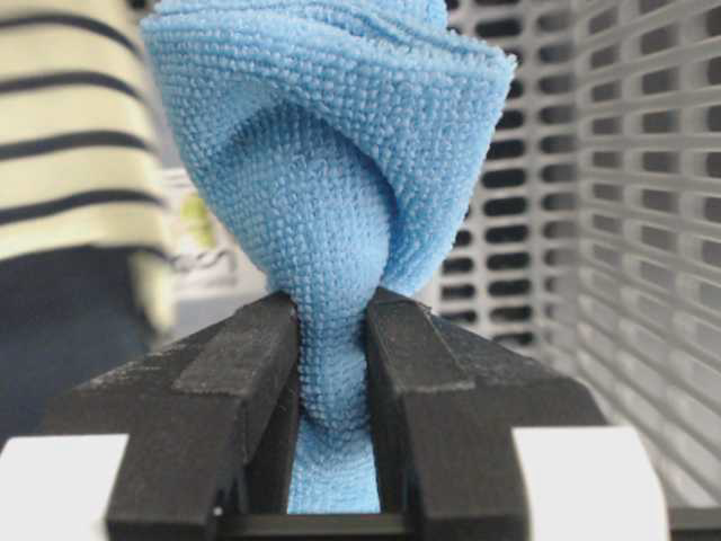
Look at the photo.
### Give a pixel on a slotted wall, and its distance along the optical axis in inches. If it isn't there, say "n/a".
(631, 224), 11.4 in

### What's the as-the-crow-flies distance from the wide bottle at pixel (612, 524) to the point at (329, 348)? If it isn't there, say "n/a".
n/a

### Distance, the point at (543, 207) to the sky-blue cloth at pixel (328, 169)? If it isn't there, say "n/a".
Approximately 9.7 in.

